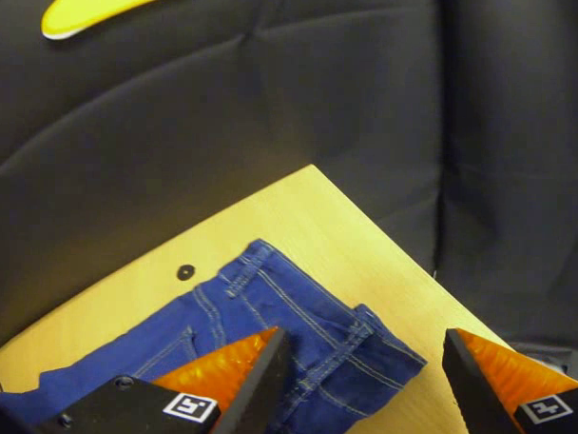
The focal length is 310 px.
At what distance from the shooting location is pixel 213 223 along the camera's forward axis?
350mm

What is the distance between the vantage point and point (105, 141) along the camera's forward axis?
0.744 feet

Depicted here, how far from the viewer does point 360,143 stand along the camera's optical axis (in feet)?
1.221

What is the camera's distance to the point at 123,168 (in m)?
0.255

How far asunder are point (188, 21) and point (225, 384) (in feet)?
0.858

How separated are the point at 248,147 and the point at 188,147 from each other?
0.064 metres

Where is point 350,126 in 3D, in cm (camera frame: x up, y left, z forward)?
(12.3, -7.0, 34.5)

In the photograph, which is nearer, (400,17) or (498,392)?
(498,392)

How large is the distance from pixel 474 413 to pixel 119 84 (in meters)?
0.313

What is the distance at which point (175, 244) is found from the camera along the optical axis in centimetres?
34.4

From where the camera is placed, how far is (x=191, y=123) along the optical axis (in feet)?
0.848

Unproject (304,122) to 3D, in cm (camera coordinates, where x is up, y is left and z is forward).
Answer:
(11.5, -1.4, 31.6)

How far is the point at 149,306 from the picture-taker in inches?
11.39

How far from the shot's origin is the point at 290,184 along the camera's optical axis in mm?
361

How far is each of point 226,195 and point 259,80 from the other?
0.149m

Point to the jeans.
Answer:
(319, 331)

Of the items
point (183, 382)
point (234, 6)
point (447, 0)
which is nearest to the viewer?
point (183, 382)

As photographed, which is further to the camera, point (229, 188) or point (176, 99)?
point (229, 188)
